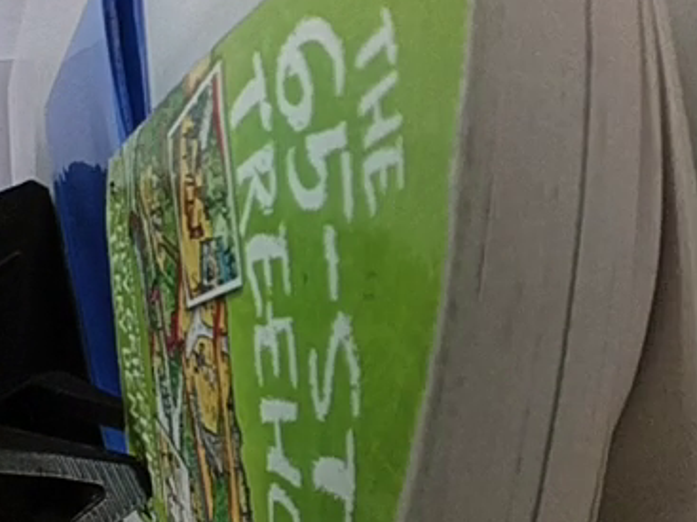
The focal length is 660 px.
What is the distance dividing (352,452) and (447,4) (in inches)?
1.74

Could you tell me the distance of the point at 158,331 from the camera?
15.8cm

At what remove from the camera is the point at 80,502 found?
216 mm

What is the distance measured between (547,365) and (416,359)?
0.45 inches

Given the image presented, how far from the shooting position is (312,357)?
0.07 meters

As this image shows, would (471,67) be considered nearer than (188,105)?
Yes

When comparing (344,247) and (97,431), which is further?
(97,431)

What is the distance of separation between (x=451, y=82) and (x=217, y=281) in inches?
2.69

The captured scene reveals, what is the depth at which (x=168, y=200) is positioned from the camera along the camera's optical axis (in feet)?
0.47

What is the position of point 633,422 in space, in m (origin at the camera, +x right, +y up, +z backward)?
(0.039, -0.022, -0.083)

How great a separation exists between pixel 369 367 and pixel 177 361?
8.7 cm

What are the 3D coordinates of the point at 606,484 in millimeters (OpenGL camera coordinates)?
(38, -33, -88)

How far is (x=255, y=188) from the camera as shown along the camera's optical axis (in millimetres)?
94

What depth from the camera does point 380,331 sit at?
0.202 feet

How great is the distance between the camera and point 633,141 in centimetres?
5.6

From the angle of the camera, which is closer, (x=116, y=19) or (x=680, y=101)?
(x=680, y=101)

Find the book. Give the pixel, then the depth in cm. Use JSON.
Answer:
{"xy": [357, 253], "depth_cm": 6.6}

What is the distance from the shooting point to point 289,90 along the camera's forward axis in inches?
3.31
